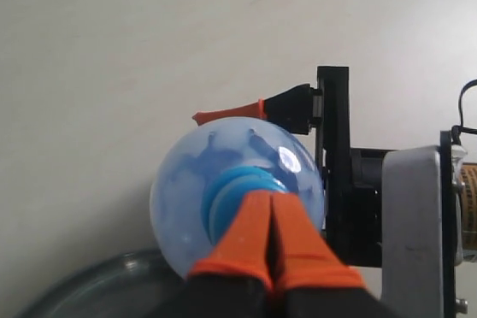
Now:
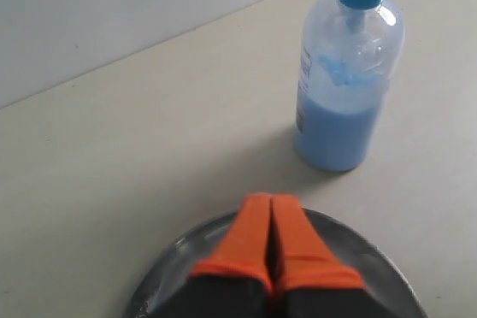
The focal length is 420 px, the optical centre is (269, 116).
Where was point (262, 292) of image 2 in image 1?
on the gripper
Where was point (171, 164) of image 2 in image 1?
[16, 176]
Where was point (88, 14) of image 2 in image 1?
out of view
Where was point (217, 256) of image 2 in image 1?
on the gripper
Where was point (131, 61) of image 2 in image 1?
out of view
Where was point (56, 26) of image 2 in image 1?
out of view
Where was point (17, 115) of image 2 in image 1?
out of view
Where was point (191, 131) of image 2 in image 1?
[47, 120]
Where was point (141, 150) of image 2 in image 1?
out of view
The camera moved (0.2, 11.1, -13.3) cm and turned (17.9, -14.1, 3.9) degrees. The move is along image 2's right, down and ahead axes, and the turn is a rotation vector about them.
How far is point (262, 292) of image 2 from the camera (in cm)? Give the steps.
Match in image 1: it moves with the camera, so can't triangulate
Depth by eye ≈ 7.4 cm
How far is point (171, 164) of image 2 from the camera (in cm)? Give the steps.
Match in image 1: (16, 176)
Lens distortion: small
With the camera's turn undone = (16, 176) rotated by (-17.9, 14.1, -3.9) degrees = (133, 320)
Parallax in y = 320 − 164 = 156 px
Pixels from centre = 320 − 116 = 204 px
Depth = (focal length × move down − pixels from centre × move ahead) ÷ parallax = (420 × 11.1 − 204 × (-13.3)) ÷ 156 = (4662 − (-2713.2)) ÷ 156 = 7375.2 ÷ 156 = 47.3 cm
